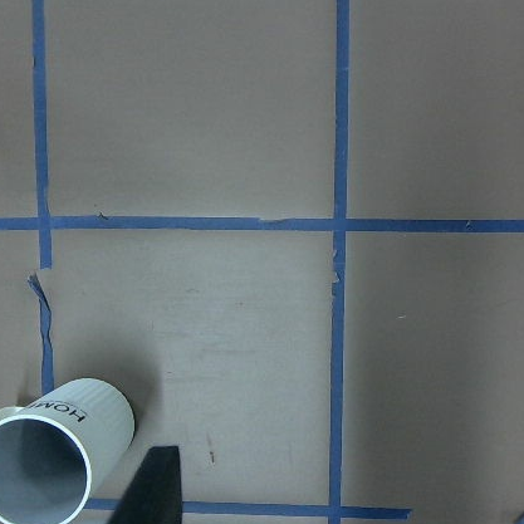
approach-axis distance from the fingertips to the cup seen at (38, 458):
27 centimeters.
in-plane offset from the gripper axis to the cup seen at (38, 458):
Left 22 centimeters; down 13 centimeters.
